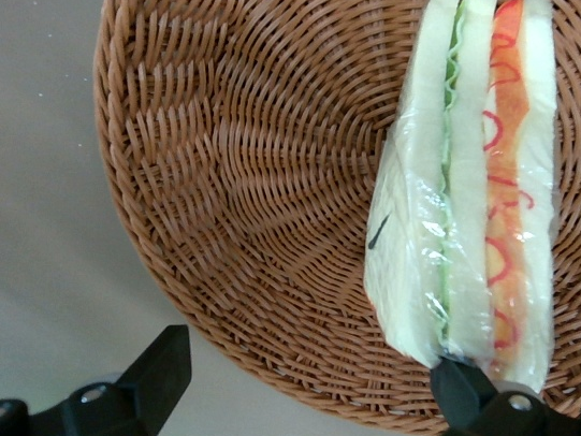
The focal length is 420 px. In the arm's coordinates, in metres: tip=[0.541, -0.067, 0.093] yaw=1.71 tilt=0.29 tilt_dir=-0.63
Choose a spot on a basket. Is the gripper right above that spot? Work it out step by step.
Basket: pixel (251, 54)
Where the gripper would land: (352, 240)
Offset right in the image ≈ -0.049 m
Offset up in the image ≈ 0.101 m
Image right, in the arm's axes = (cos(yaw), sin(yaw)) = (cos(1.71), sin(1.71)) = (-0.139, 0.990)
Image up, in the arm's axes = (-sin(yaw), cos(yaw)) = (-0.990, -0.139)
Move = offset right × image right + offset up × image up = -0.049 × (-0.139, 0.990) + 0.101 × (-0.990, -0.139) = (-0.093, -0.063) m
Target = tip + move = (0.541, -0.067) + (-0.093, -0.063) = (0.448, -0.130) m
Length of the move = √((-0.093)² + (-0.063)²) = 0.112 m
Lined up (within 0.02 m)? 0.112 ≥ 0.02, so no
